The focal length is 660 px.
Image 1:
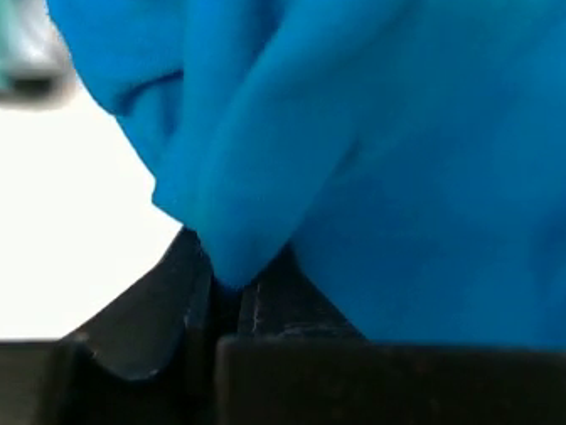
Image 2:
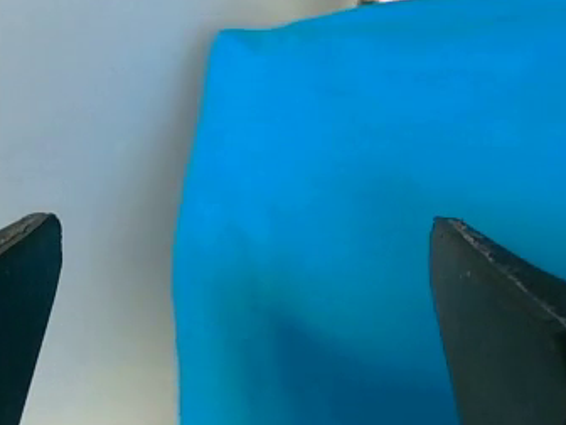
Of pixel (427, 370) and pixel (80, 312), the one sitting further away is pixel (80, 312).
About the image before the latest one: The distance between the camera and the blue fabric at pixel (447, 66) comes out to 5.9 inches.
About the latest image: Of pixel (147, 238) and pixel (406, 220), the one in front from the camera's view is pixel (406, 220).
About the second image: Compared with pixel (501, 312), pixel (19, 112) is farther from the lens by 5.1 inches.
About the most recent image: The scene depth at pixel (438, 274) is 5.7 inches.
